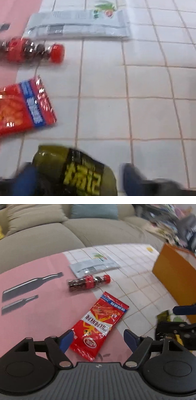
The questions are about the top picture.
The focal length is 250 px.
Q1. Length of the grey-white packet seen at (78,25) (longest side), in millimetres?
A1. About 138mm, I think.

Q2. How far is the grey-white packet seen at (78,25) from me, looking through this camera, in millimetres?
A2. Looks like 310mm.

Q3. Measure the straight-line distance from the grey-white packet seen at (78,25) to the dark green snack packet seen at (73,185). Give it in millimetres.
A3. Approximately 235mm.

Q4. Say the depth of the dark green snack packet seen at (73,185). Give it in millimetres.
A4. Estimated at 125mm.

